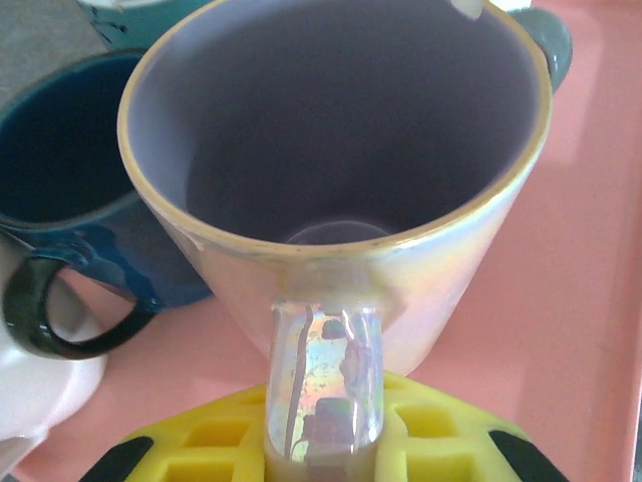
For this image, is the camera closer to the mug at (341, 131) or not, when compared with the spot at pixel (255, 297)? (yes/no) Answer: no
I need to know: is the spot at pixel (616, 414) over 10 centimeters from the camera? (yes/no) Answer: yes
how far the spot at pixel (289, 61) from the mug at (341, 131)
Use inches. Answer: roughly 1.3 inches
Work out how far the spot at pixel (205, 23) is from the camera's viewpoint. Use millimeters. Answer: The spot at pixel (205, 23) sits about 97 millimeters away.
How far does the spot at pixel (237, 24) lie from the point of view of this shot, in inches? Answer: I'd estimate 4.1 inches.
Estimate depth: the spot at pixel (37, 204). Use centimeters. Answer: That's 15.9 centimeters.
